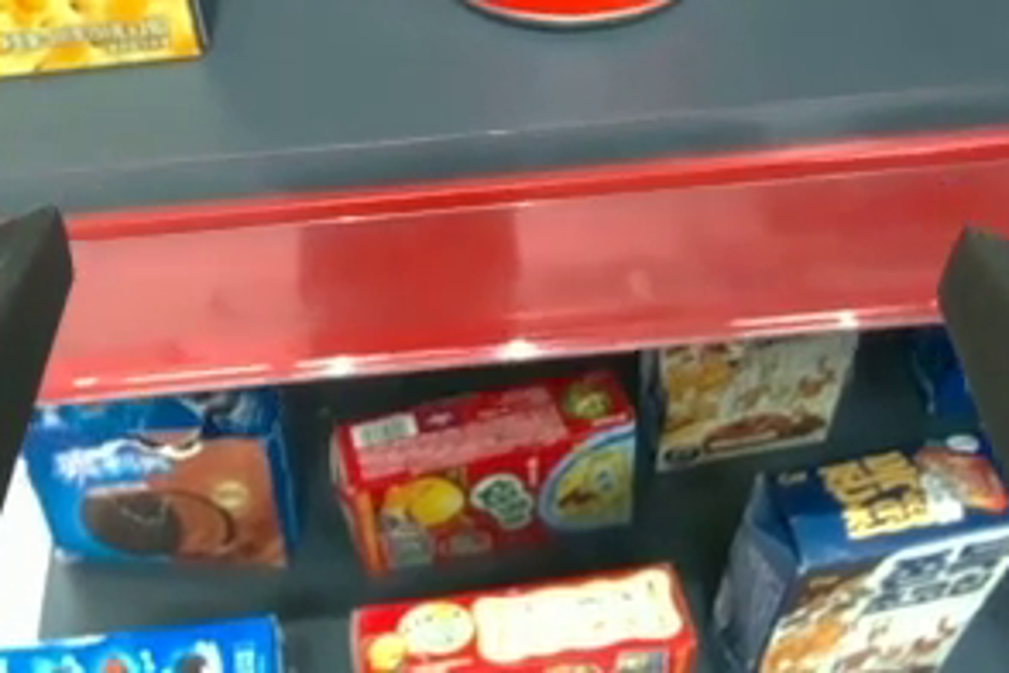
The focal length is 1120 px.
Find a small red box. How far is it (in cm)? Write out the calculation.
Position in the image: (495, 468)
Edge pixels: (341, 500), (631, 445)
Size in the image = sqrt((631 - 341)^2 + (500 - 445)^2) = 295 px
Real size ≈ 14.2 cm
Depth = focal length * real size / size in the image = 1120 * 14.2 / 295 = 53.9 cm
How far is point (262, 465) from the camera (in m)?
0.548
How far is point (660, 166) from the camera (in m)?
0.231
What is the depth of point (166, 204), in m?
0.237
